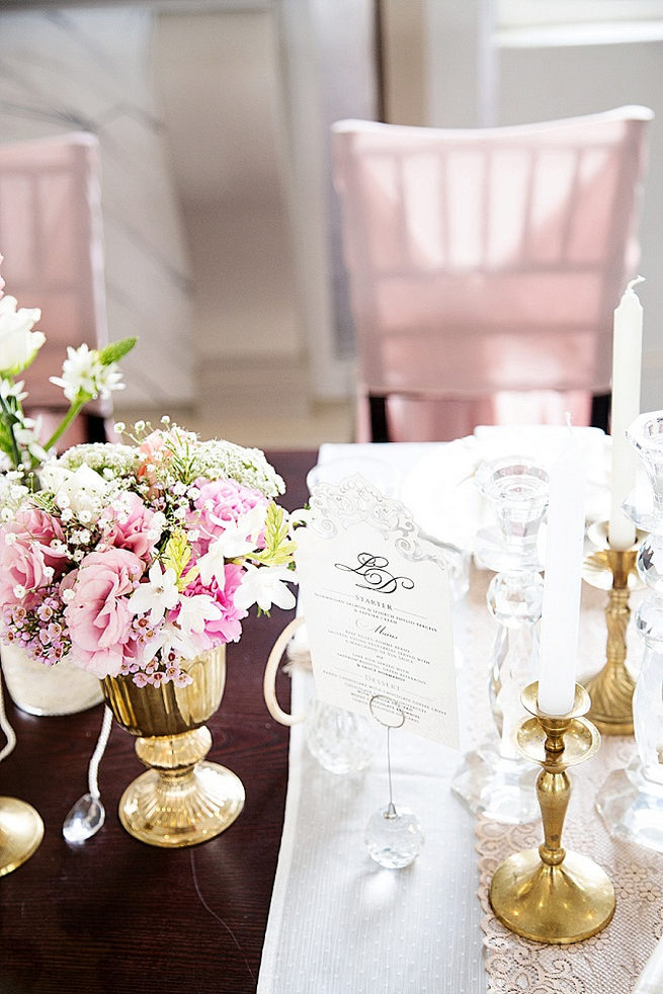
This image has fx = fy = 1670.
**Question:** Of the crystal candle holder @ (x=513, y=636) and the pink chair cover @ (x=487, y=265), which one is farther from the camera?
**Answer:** pink chair cover

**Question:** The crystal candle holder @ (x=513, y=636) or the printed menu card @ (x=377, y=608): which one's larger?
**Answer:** crystal candle holder

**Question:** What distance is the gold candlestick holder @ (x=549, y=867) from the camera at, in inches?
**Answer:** 41.2

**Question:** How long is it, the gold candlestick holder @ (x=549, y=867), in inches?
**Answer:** 6.4

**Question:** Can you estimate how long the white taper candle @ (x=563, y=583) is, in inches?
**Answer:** 6.3

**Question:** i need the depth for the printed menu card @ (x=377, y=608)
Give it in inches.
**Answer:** 41.3

